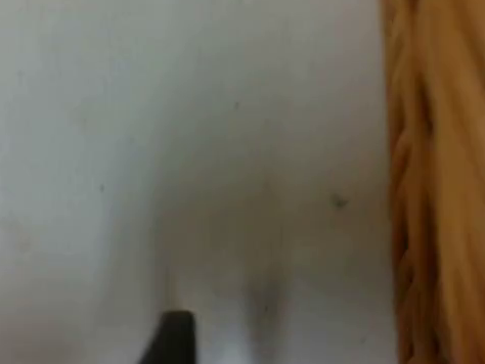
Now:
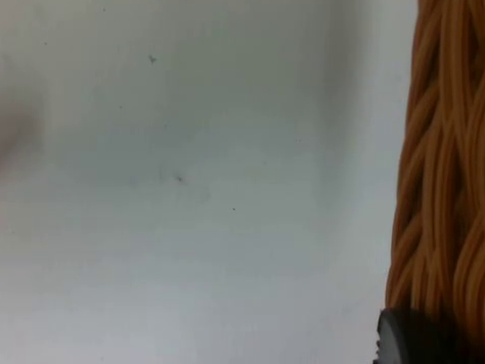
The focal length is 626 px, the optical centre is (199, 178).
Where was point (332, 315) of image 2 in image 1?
out of view
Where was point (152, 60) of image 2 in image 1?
[345, 199]
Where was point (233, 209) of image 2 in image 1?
out of view
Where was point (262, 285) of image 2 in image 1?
out of view
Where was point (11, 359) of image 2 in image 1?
out of view
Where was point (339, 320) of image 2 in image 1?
out of view
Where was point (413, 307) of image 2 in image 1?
on the gripper
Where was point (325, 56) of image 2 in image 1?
out of view
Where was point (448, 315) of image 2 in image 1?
on the gripper
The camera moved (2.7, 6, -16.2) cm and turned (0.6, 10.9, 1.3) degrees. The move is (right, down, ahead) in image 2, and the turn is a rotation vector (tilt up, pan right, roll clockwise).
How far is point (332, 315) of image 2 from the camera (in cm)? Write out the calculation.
In image 1: out of view, so can't triangulate
Estimated depth ≈ 36.1 cm
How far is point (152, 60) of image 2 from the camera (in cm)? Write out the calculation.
In image 1: (345, 199)
Lens distortion: small
With the camera's turn undone = (345, 199) rotated by (-0.6, -10.9, -1.3) degrees = (224, 203)
Shift in y = 203 - 60 = 143 px
Pixels from centre = 203 - 178 = 25 px
Depth = (focal length × move down - pixels from centre × move ahead) / shift = (626 × 6 - 25 × (-16.2)) / 143 = (3756 - (-405)) / 143 = 4161 / 143 = 29.1 cm
